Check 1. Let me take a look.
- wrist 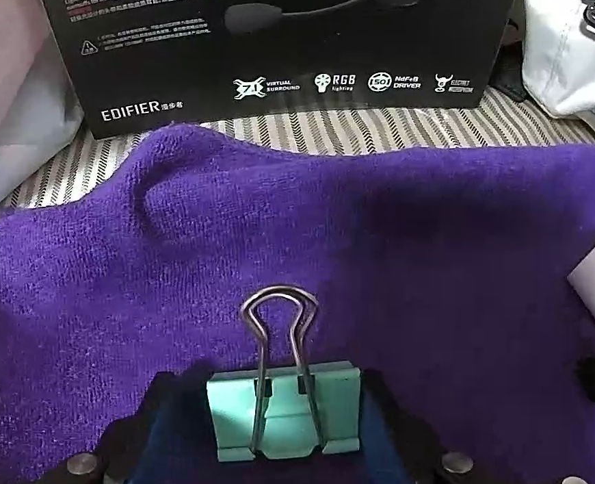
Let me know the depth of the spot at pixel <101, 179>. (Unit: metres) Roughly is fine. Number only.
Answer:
0.18
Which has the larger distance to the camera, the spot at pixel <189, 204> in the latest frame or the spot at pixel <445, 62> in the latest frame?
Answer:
spot at pixel <445, 62> in the latest frame
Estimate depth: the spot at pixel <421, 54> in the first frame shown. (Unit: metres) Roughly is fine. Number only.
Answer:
0.18
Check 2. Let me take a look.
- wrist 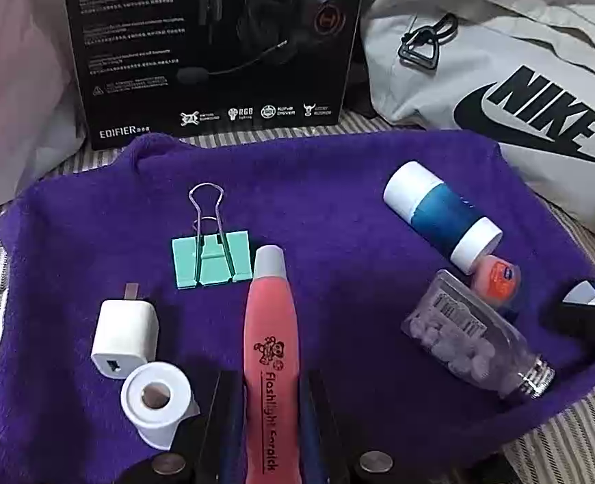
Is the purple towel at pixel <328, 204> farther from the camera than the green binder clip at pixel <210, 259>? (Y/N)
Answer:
Y
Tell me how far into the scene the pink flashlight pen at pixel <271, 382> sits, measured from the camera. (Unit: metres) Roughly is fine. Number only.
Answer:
0.11
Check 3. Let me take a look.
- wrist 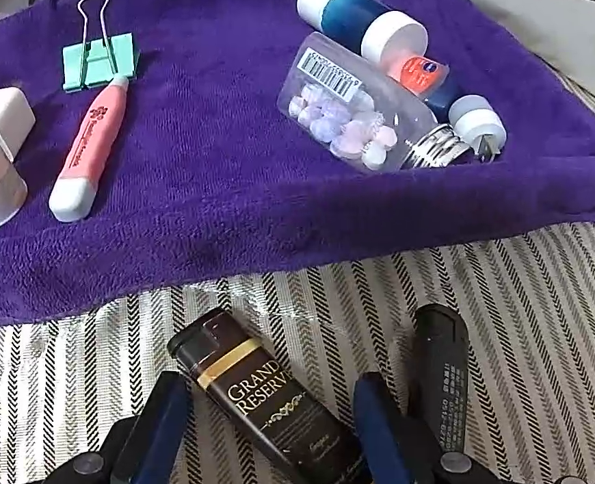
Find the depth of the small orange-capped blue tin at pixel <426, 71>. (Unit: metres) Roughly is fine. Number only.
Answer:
0.18
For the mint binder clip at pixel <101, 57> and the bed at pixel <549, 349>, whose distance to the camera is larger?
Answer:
mint binder clip
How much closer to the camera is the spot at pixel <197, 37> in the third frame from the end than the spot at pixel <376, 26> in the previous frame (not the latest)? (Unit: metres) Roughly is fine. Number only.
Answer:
0.16
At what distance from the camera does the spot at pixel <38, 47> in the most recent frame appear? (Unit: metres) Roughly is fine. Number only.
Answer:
0.21
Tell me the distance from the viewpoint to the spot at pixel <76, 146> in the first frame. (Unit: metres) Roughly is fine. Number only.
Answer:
0.19
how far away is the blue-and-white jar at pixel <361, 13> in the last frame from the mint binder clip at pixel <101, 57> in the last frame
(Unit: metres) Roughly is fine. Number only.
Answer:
0.14
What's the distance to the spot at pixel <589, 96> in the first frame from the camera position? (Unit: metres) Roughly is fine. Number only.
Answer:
0.18
